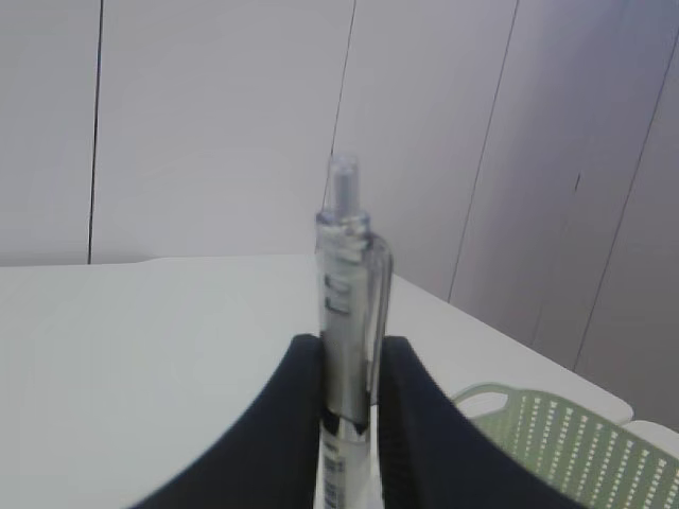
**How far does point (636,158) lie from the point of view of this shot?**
1.506 meters

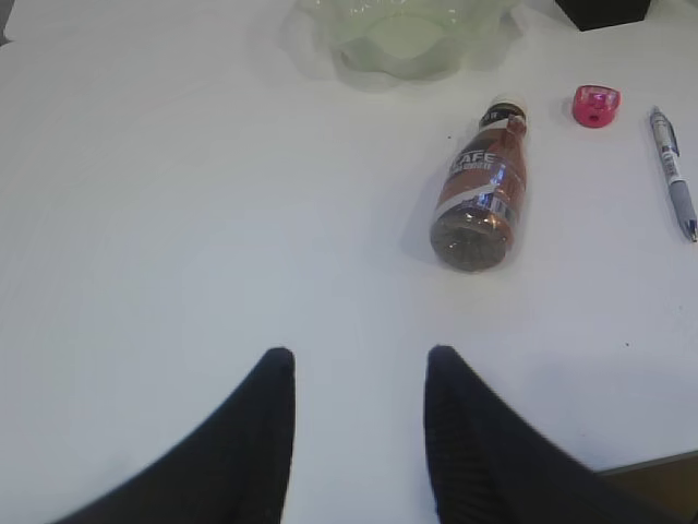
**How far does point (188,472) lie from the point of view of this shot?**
0.072 meters

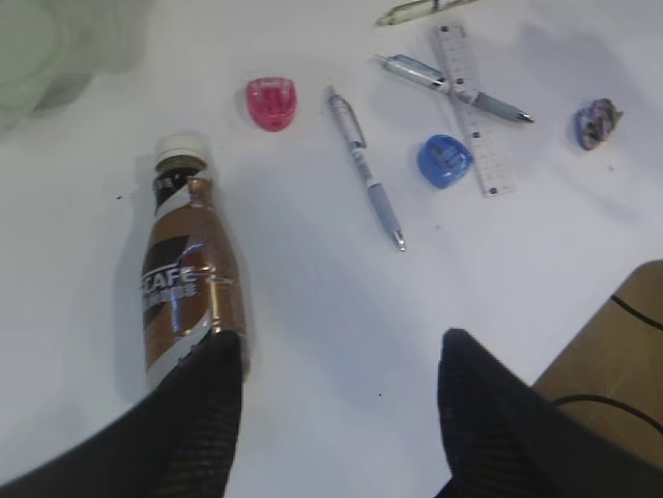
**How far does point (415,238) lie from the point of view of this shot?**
0.391 meters

